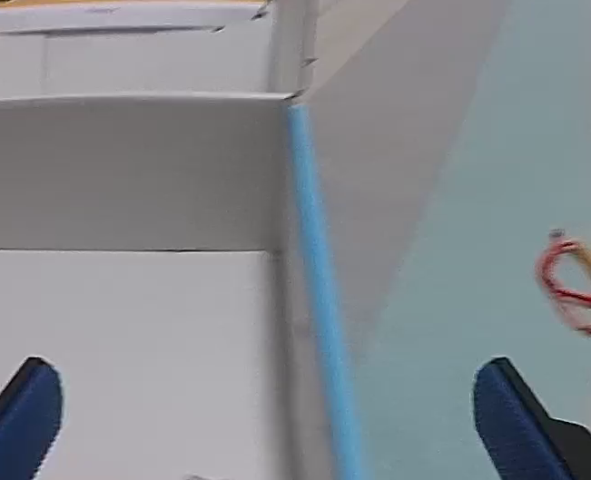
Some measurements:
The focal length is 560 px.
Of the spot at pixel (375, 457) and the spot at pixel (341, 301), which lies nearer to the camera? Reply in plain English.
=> Pretty sure it's the spot at pixel (375, 457).
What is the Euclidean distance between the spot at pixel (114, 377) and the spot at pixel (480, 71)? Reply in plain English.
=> Roughly 21.3 inches in a straight line.
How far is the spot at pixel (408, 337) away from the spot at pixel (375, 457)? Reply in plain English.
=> Roughly 3.3 inches.
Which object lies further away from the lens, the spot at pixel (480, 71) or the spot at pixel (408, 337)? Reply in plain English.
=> The spot at pixel (480, 71) is the more distant one.
